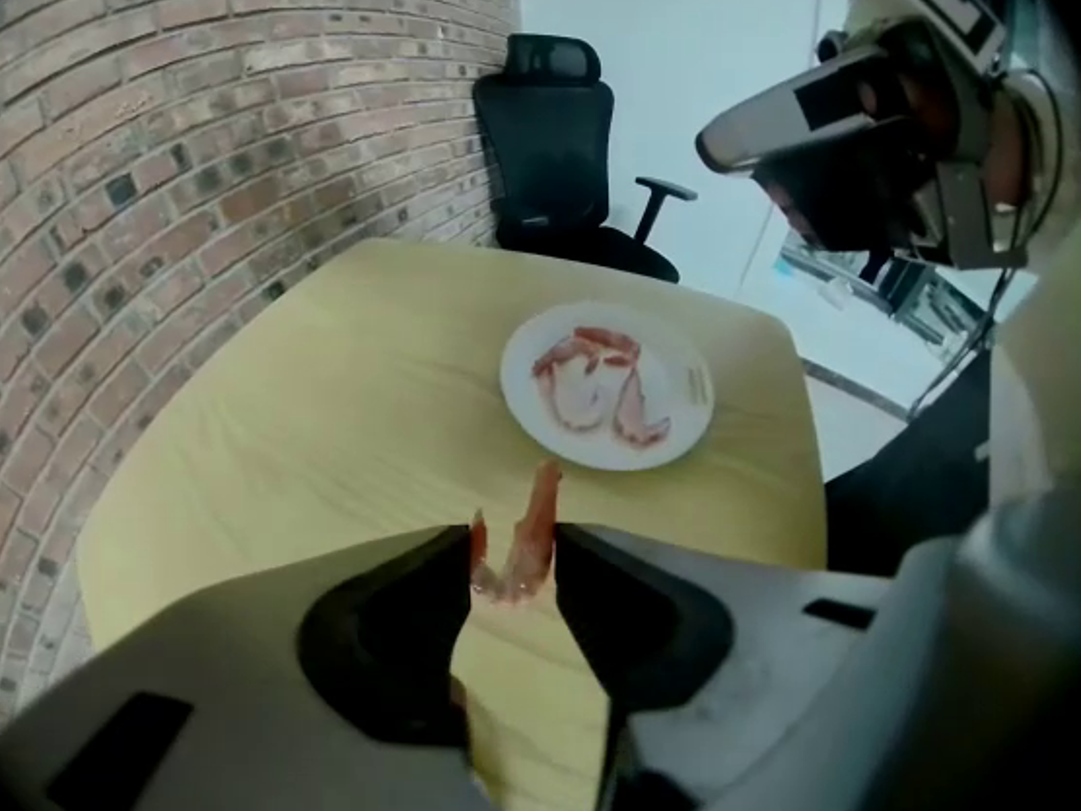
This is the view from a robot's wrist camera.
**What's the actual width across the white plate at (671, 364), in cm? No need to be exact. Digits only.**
15

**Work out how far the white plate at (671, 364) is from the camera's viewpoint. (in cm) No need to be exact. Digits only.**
21

